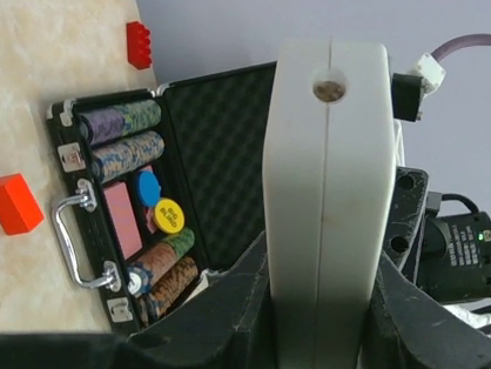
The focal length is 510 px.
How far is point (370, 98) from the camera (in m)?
0.086
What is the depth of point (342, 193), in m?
0.082
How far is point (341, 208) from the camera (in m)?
0.084
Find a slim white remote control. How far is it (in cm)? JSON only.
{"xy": [328, 216], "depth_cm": 8.5}
